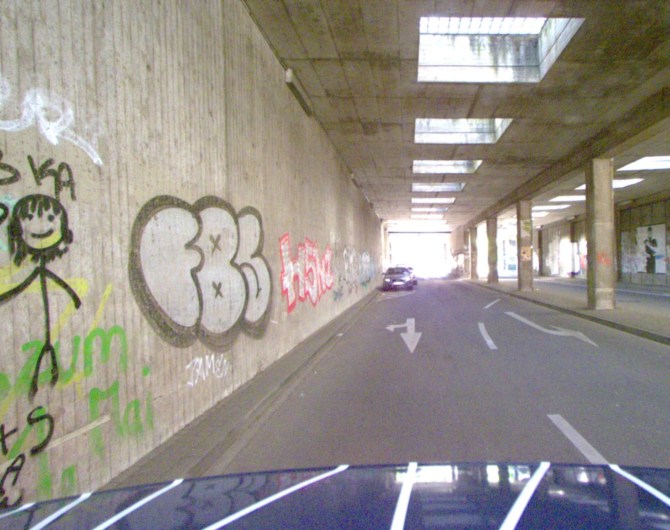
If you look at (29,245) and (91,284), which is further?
(91,284)

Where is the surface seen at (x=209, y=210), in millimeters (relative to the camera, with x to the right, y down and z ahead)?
(-1271, -586, 4552)

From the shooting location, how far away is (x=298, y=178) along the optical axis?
7.88m

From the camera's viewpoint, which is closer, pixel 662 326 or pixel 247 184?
pixel 247 184

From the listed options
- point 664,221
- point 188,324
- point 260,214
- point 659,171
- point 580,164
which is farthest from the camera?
point 664,221

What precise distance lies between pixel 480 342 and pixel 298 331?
11.9 feet

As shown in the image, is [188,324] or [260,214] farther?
[260,214]

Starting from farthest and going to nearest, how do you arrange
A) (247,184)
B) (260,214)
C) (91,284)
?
(260,214) > (247,184) > (91,284)

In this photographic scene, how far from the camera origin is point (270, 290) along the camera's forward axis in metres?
6.26

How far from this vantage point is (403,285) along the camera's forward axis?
2175cm

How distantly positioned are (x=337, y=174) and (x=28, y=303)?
33.2 feet

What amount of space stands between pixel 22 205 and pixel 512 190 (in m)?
17.5

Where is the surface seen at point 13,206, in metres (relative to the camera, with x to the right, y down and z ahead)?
(-1.68, -0.31, 2.52)

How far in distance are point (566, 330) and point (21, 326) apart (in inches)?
354

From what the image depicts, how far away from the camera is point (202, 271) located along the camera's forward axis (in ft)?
14.4

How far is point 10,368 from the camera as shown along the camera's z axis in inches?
97.2

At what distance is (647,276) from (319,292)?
2029 cm

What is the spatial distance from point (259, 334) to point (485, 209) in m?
20.7

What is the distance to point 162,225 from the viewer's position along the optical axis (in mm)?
3749

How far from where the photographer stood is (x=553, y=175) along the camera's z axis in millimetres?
12022

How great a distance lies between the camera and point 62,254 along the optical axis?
2807mm

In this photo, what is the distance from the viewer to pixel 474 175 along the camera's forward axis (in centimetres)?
1396

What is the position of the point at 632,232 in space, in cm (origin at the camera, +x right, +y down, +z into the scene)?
(1771, -197, 2024)
